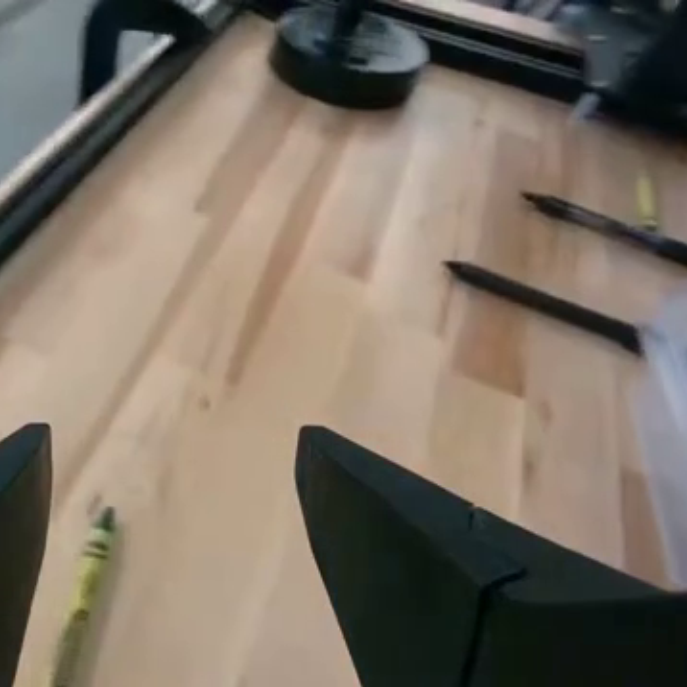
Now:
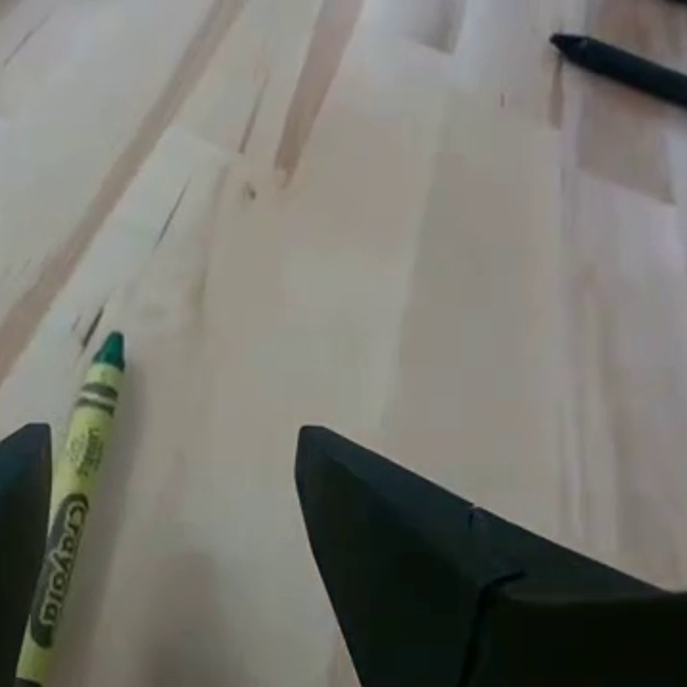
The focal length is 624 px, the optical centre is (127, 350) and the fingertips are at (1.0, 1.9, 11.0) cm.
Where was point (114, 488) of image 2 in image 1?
[105, 610]
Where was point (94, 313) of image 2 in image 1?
[96, 494]
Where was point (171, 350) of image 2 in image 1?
[146, 518]
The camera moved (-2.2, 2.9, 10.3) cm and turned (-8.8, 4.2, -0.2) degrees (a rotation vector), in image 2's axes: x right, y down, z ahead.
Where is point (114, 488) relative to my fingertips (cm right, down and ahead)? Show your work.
In image 1: (105, 610)
Lens distortion: too large to triangulate
Depth by eye ≈ 13.4 cm
Right of the camera = (x - centre x) * depth / focal length = (114 - 127) * 13.4 / 624 = -0.3 cm
Down from the camera = (y - centre y) * depth / focal length = (488 - 350) * 13.4 / 624 = 3.0 cm
Offset = (right, down, depth) - fingertips = (-0.3, 3.0, 13.4) - (1.0, 1.9, 11.0) = (-1.3, 1.1, 2.4) cm
If I closed now, would that point be between the fingertips? no
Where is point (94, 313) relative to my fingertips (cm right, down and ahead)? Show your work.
In image 1: (96, 494)
Lens distortion: small
Without the rotation = (96, 494) rotated by (8.8, -4.2, 0.2) degrees = (51, 396)
Parallax in y = 396 - 313 = 83 px
Pixels from centre = 396 - 350 = 46 px
Depth = (focal length * move down - pixels from centre * move ahead) / parallax = (624 * 2.9 - 46 * 10.3) / 83 = (1809.6 - 473.8) / 83 = 1335.8 / 83 = 16.1 cm
Right of the camera = (x - centre x) * depth / focal length = (94 - 127) * 16.1 / 624 = -0.9 cm
Down from the camera = (y - centre y) * depth / focal length = (313 - 350) * 16.1 / 624 = -1.0 cm
Offset = (right, down, depth) - fingertips = (-0.9, -1.0, 16.1) - (1.0, 1.9, 11.0) = (-1.9, -2.9, 5.1) cm
If I closed now, would that point be between the fingertips? no
